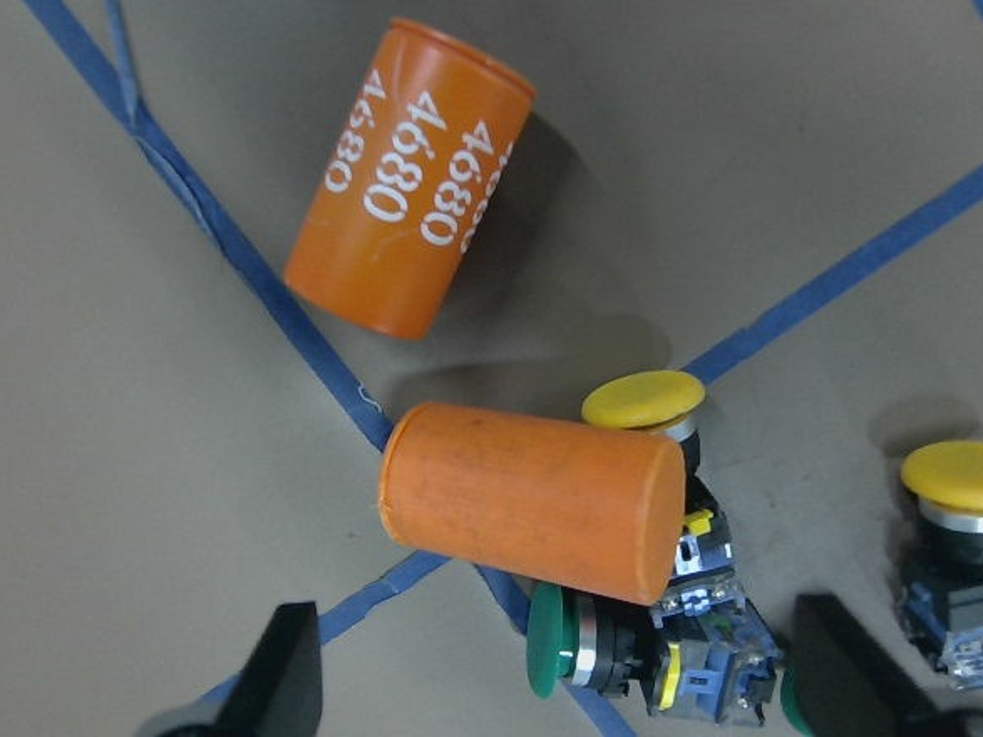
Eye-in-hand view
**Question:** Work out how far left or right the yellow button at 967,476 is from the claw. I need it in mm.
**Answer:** 141 mm right

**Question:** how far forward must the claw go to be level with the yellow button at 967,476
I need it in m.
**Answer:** 0.093 m

